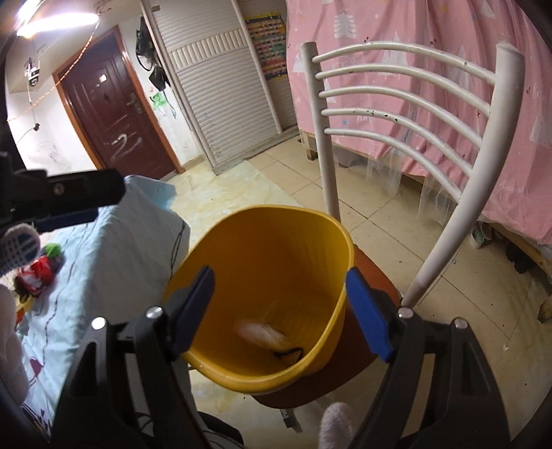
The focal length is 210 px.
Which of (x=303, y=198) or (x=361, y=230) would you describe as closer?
(x=361, y=230)

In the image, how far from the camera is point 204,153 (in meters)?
1.74

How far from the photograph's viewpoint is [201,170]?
7.047 ft

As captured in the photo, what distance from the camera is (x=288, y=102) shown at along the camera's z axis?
1906 millimetres

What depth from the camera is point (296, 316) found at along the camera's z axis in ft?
1.25

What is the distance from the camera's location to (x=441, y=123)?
24.82 inches

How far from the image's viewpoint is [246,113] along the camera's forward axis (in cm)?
174.3

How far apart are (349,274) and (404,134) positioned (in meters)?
0.98

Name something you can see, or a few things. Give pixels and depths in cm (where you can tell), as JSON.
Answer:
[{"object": "brown door", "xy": [114, 103], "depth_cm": 151.5}, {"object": "yellow bin", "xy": [276, 242], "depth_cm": 33.8}, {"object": "red wrapper", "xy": [36, 273]}, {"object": "light blue cloth", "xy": [103, 248], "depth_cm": 16.7}, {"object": "chair", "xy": [365, 273]}]

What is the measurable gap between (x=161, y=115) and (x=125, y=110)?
46.0 centimetres

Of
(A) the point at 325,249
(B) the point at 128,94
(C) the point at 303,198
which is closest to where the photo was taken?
(A) the point at 325,249

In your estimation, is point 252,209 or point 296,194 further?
point 296,194

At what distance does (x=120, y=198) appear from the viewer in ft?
0.28

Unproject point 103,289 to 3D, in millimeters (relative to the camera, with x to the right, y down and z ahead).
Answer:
(-167, 69, 141)

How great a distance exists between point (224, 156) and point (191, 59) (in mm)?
963

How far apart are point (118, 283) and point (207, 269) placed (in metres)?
0.15

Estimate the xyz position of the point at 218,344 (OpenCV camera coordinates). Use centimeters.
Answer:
(-9.8, 20.6, 29.2)

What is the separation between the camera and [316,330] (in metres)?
0.35
